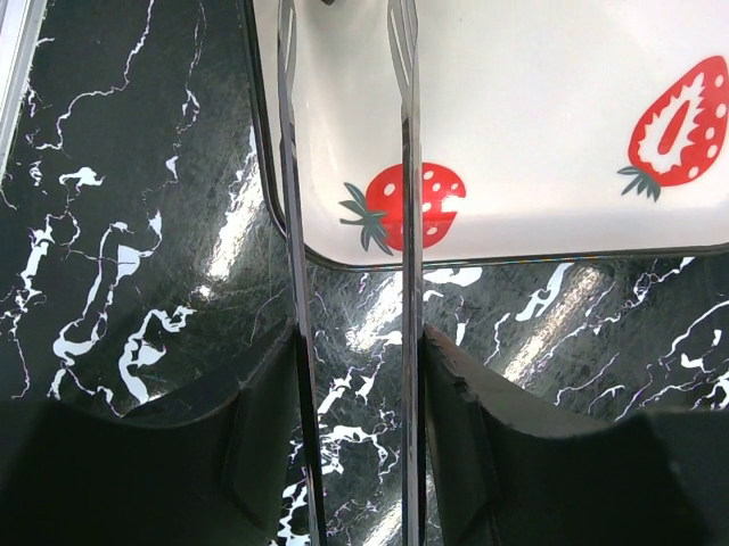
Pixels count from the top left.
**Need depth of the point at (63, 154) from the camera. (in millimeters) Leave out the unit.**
226

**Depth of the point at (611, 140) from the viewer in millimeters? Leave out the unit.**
217

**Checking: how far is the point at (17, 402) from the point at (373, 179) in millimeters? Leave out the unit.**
272

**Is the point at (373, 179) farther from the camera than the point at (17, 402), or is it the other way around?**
point at (17, 402)

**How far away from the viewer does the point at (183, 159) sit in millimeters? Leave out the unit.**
227

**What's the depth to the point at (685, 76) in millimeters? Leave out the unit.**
206

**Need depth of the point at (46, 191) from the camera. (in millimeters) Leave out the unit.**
234

